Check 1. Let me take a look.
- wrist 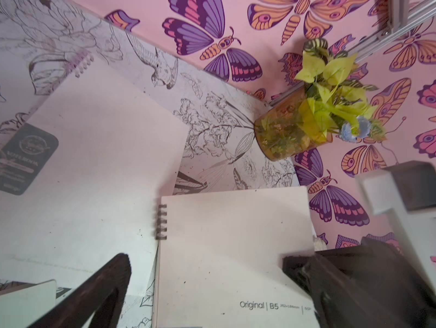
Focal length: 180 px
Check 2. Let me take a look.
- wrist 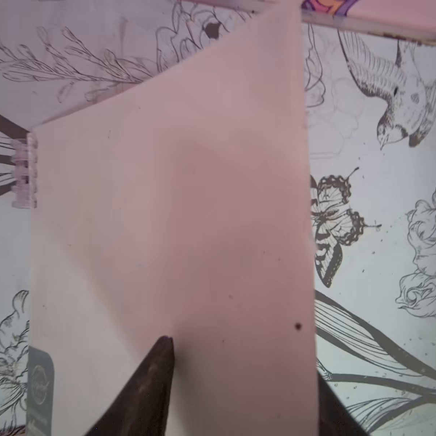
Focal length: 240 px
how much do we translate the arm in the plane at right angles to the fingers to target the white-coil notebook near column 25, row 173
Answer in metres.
left by 0.14 meters / up by 0.03 meters

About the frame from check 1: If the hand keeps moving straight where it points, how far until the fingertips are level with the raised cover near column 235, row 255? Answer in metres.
roughly 0.08 meters

